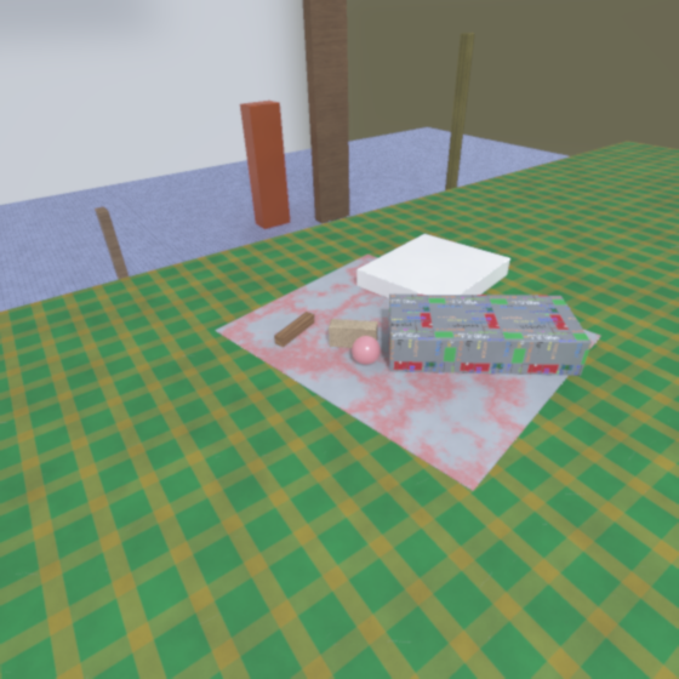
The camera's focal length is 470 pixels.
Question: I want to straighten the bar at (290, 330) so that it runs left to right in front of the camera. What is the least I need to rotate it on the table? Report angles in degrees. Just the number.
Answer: 57

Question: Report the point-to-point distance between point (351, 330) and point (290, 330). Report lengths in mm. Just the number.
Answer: 80

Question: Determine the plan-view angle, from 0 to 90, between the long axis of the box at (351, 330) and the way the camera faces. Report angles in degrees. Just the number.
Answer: 80

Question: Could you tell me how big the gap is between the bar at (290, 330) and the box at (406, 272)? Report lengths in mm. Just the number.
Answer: 114

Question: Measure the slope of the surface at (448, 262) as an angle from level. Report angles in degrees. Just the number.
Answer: 0

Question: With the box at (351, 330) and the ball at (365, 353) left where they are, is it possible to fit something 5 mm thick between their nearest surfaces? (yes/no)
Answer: Yes

